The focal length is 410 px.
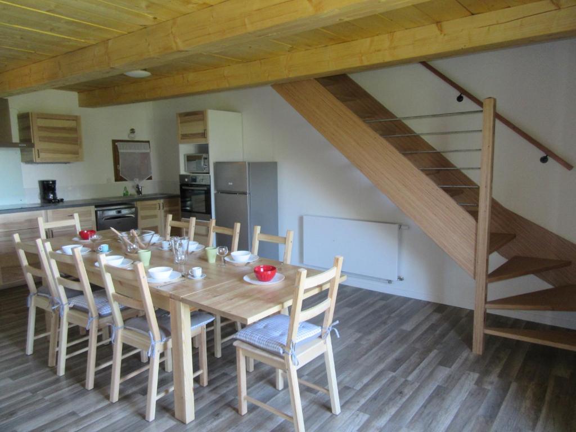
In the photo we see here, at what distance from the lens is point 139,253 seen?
107 inches

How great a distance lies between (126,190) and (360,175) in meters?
3.51

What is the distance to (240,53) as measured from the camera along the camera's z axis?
3.73 m

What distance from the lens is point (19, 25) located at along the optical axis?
9.39 ft

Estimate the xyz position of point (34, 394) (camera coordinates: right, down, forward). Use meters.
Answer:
(-1.62, 1.14, 2.64)

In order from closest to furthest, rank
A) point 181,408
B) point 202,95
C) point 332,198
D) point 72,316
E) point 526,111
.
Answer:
1. point 181,408
2. point 72,316
3. point 526,111
4. point 332,198
5. point 202,95

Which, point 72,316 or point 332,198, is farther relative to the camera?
point 332,198

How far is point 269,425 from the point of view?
2312 mm

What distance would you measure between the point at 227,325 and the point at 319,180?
2077mm

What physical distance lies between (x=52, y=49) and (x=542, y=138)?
423 centimetres

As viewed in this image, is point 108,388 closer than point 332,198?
Yes

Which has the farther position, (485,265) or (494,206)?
(494,206)

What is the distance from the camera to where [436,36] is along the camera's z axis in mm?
2939

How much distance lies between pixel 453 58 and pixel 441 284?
2.17 meters

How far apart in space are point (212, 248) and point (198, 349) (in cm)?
69

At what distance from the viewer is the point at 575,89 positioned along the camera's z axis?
3.30 m

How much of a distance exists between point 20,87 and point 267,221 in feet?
9.76

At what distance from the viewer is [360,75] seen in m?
4.39

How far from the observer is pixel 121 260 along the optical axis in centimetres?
284

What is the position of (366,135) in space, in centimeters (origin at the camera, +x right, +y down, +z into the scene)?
(66, -68, 350)

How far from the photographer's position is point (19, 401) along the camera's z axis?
2.56 m

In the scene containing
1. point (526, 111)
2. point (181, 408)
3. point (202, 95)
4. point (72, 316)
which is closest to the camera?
point (181, 408)

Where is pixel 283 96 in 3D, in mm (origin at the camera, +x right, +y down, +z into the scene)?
(-42, -1193, 4125)
